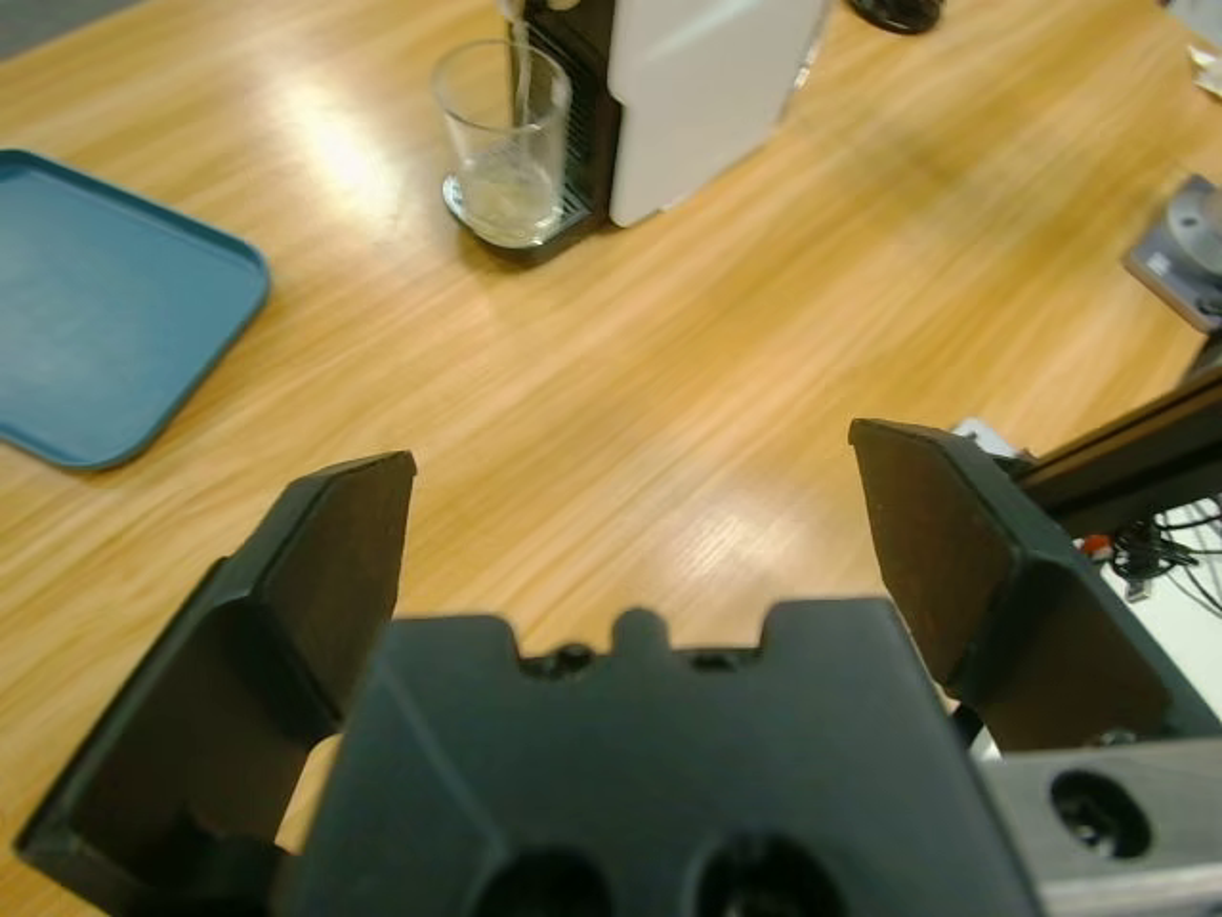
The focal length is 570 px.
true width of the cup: 63 mm
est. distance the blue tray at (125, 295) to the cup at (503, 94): 265 mm
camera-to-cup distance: 340 mm
